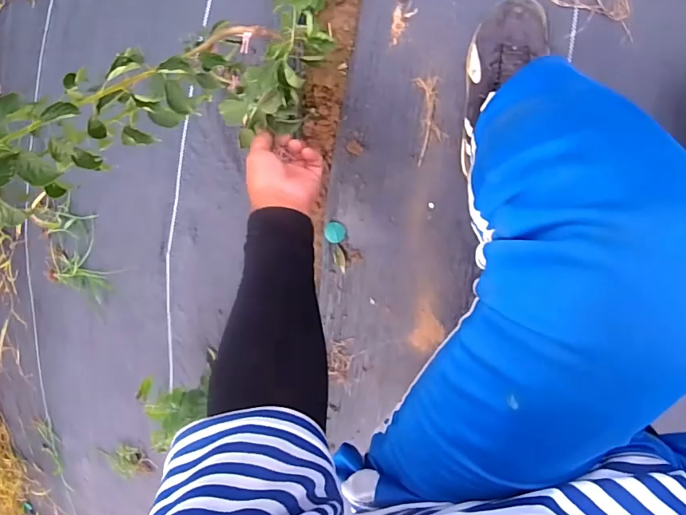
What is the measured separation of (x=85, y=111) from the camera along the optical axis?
0.416 meters

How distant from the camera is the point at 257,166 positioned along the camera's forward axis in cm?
51.2

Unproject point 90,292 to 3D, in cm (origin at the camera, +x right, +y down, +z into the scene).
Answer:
(-47.9, 6.9, 83.9)

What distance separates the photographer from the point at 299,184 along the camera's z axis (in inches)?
20.21

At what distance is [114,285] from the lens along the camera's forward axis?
2.694ft

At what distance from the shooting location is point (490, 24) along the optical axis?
546mm

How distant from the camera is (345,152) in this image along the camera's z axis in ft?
2.202

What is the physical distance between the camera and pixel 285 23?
17.18 inches

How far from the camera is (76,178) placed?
791mm

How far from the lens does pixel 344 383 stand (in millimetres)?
768

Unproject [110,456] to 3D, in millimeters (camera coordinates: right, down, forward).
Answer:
(-540, 450, 963)
